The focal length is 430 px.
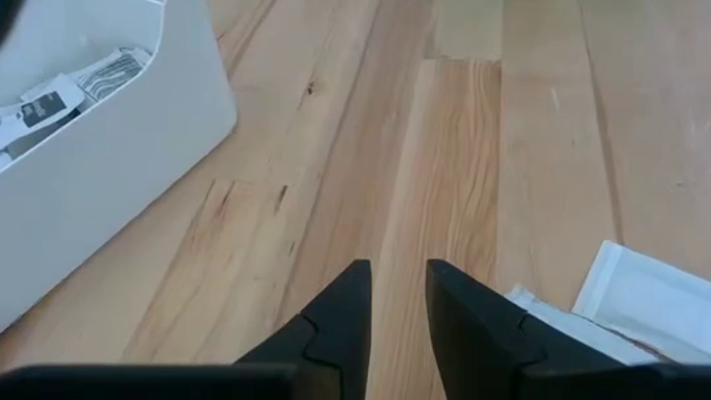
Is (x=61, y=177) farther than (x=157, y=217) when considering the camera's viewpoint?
No

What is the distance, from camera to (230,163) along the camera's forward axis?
215 millimetres

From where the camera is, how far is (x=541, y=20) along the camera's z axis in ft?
0.827

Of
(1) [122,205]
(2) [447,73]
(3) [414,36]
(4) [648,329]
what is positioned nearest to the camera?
(4) [648,329]

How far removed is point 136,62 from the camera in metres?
0.255

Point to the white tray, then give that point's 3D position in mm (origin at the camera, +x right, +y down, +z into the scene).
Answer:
(135,137), at (-93, -26, 181)

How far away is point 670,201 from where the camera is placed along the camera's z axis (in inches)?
6.53

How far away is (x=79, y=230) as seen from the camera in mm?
180

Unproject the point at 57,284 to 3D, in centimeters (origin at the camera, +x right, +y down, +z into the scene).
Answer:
(-12.8, 3.6, 18.3)

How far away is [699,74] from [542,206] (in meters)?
0.117

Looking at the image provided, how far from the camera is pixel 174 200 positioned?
20.5 cm

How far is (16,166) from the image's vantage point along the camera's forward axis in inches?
5.94

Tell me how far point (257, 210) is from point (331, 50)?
0.123 metres

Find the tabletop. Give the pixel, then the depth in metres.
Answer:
(516, 123), 0.204 metres

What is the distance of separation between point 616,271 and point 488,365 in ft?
0.370

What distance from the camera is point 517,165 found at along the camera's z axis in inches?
7.42

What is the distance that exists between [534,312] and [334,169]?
0.106m

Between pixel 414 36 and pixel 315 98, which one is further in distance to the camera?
pixel 414 36

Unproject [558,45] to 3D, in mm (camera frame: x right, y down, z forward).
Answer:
(113, -86, 236)
